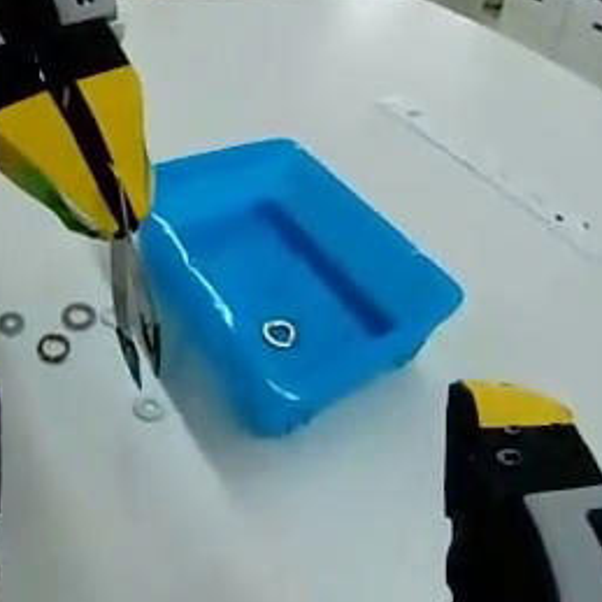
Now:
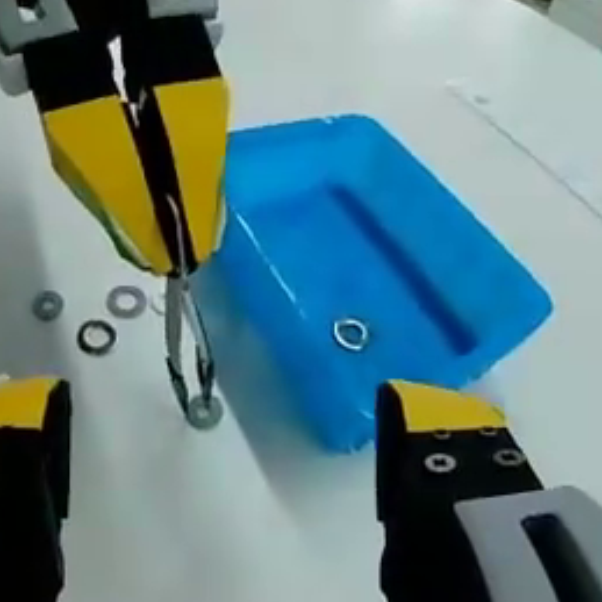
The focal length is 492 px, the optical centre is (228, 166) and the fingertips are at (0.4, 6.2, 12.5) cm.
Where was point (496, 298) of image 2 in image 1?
[411, 293]
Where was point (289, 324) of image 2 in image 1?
[222, 327]
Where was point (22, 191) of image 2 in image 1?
out of view
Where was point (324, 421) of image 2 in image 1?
[255, 410]
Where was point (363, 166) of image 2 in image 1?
[288, 184]
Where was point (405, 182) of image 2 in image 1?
[325, 196]
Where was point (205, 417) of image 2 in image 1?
[152, 411]
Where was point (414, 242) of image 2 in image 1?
[336, 249]
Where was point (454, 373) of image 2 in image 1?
[377, 361]
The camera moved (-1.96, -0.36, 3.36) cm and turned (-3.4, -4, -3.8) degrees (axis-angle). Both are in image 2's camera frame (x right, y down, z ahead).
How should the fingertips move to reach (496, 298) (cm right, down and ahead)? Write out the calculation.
In image 1: (411, 293)
Lens distortion: too large to triangulate
Depth by eye: about 21.6 cm
Right of the camera: about 13.5 cm
Down from the camera: about 6.7 cm
Offset = (right, down, depth) - fingertips = (13.5, 6.7, 21.6) - (0.4, 6.2, 12.5) = (13.1, 0.5, 9.1) cm
Between the fingers? no
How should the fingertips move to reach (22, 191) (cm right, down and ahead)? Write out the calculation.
In image 1: out of view, so can't triangulate
Depth by eye: about 28.1 cm
Right of the camera: about -12.6 cm
Down from the camera: about 1.5 cm
Offset = (right, down, depth) - fingertips = (-12.6, 1.5, 28.1) - (0.4, 6.2, 12.5) = (-13.0, -4.7, 15.6) cm
Between the fingers? no
